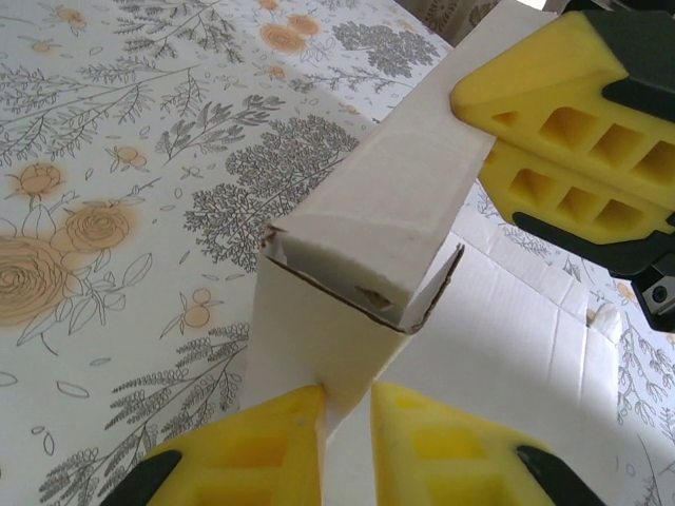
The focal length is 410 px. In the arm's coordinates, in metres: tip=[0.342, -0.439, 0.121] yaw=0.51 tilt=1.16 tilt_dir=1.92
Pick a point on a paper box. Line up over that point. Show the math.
Paper box: at (369, 226)
Spot straight below the gripper: (349, 403)
Error right in the image ~ -0.010 m (as if seen from straight overhead; perspective puts the point's pixel right of the landing spot)
Error up in the image ~ 0.019 m
Image right, in the arm's axes = (cos(yaw), sin(yaw)) = (cos(0.51), sin(0.51)) = (0.873, 0.488)
Image up, in the arm's axes = (-sin(yaw), cos(yaw)) = (-0.488, 0.873)
Move = error right * image right + error up * image up = -0.010 * (0.873, 0.488) + 0.019 * (-0.488, 0.873) = (-0.018, 0.012) m
New position = tip + move = (0.342, -0.439) + (-0.018, 0.012) = (0.324, -0.427) m
Length of the move = sqrt((-0.018)**2 + 0.012**2) = 0.022 m
Lined up before the move (within 0.02 m)? 0.022 >= 0.02, so no
